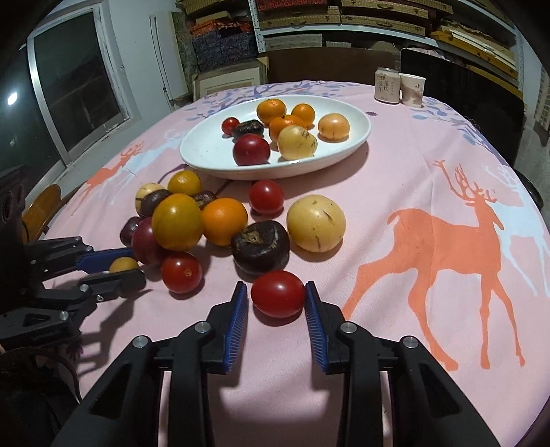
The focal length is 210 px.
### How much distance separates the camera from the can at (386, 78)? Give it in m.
0.341m

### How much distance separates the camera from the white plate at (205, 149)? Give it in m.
0.273m

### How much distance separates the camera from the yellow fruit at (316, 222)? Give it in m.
0.133m

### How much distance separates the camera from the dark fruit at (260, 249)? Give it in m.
0.133m

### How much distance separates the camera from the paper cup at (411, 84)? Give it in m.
0.330m

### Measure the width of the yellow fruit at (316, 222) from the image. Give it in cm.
4.0cm

